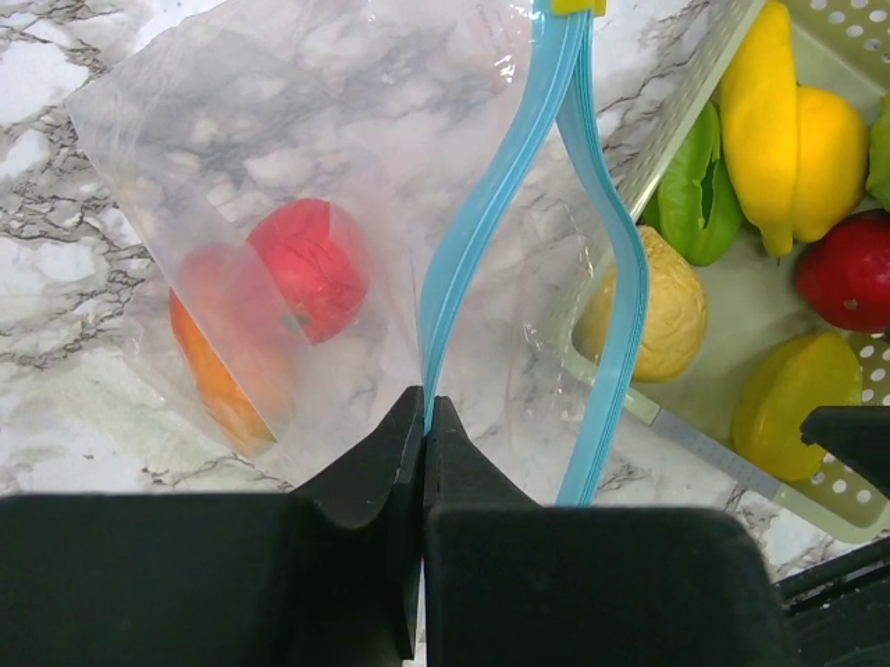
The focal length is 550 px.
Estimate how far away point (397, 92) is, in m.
0.330
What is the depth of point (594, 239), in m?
0.345
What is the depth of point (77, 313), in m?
0.317
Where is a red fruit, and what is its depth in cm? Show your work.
Position in the image: (842, 270)
Endpoints: (842, 221), (842, 327)
Size in the image = 327 - 221 = 106 px
True size ~ 6.3 cm
Distance = focal length * true size / size in the image = 550 * 6.3 / 106 = 32.7 cm
